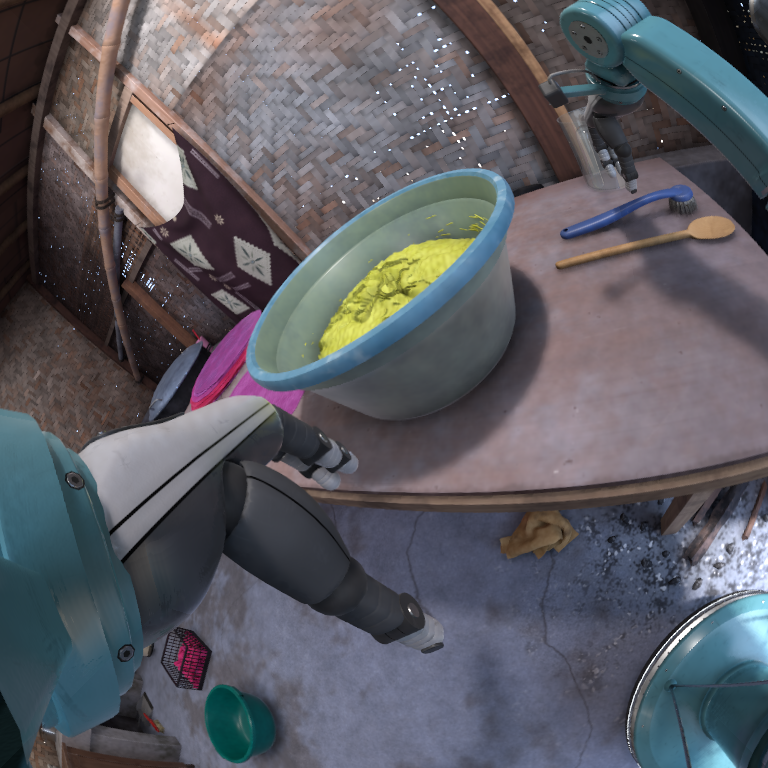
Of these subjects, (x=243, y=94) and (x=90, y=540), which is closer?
(x=90, y=540)

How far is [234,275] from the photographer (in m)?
1.06

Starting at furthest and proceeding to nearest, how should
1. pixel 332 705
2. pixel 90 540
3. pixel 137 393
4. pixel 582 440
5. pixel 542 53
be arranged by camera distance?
pixel 137 393 > pixel 332 705 > pixel 542 53 > pixel 582 440 > pixel 90 540

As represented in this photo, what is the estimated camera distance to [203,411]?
9.2 cm

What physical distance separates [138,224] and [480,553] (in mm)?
1757

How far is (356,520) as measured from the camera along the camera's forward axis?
1.31 m

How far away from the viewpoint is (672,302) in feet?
0.86

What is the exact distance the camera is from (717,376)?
0.19 metres

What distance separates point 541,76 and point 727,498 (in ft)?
3.72

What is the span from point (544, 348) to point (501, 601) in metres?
0.85

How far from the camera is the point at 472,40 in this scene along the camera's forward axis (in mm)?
370

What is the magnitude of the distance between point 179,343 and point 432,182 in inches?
71.10

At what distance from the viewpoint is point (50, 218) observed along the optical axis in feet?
3.16

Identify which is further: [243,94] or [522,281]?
[243,94]

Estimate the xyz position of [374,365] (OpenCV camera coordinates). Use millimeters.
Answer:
(-8, -16, 277)

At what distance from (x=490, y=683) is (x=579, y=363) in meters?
0.95

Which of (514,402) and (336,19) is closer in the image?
(514,402)

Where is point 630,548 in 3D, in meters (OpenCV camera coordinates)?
(0.693, 0.463, 0.658)

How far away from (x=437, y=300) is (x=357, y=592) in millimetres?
195

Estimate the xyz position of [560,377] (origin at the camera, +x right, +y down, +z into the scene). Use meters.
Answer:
(0.186, -0.007, 0.313)

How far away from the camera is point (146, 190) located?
0.84m

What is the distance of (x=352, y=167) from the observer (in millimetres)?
729

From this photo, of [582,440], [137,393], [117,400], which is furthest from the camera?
[137,393]
